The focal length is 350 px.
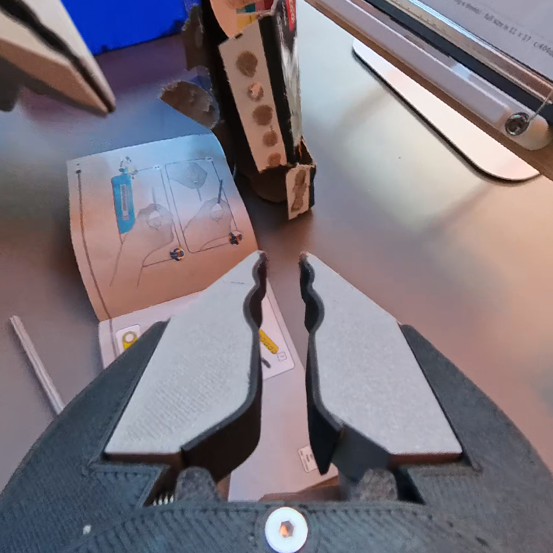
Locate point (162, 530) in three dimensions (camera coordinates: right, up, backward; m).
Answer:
(-0.016, -0.036, -0.049)

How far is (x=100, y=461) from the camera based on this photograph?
6.2cm

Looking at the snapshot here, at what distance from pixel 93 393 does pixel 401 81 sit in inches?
14.19

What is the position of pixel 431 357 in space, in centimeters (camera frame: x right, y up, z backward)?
(3.8, -2.0, -8.4)

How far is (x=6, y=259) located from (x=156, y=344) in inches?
7.96

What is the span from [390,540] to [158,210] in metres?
0.202

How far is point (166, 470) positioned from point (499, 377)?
0.197m

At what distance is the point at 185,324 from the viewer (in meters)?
0.095

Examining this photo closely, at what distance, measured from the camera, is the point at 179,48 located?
35.7cm

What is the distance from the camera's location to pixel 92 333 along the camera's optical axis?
0.204 m

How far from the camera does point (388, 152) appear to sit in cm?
28.6

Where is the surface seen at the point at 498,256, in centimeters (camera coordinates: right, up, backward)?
(15.1, 1.3, -23.5)

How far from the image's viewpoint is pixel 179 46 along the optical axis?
1.179ft

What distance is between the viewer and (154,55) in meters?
0.351

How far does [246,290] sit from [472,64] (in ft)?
0.696

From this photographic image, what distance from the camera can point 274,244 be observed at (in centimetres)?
23.8

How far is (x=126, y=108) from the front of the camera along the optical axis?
0.309m
